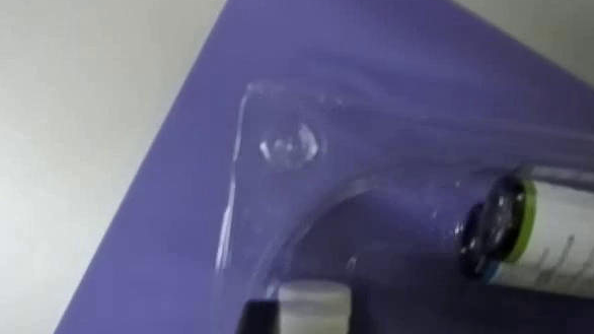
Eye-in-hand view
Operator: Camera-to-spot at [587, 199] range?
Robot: The depth is 19.9 cm.
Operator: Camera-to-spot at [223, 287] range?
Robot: The depth is 23.3 cm.
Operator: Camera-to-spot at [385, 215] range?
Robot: The depth is 23.5 cm.
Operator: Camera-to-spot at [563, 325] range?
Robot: The depth is 24.0 cm.
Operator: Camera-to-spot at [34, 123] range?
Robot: The depth is 22.8 cm.
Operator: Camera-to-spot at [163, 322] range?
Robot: The depth is 23.3 cm.
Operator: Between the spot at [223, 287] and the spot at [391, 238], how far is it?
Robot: ~5.6 cm
